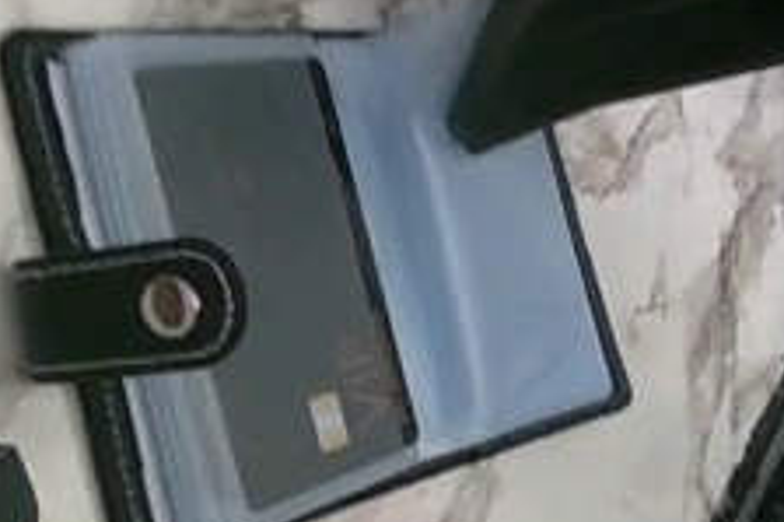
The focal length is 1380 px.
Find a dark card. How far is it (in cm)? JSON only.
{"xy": [243, 134], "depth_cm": 27.2}
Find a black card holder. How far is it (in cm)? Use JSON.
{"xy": [89, 345], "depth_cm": 23.4}
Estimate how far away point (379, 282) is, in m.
0.297
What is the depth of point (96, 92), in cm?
25.1
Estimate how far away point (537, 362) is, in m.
0.342
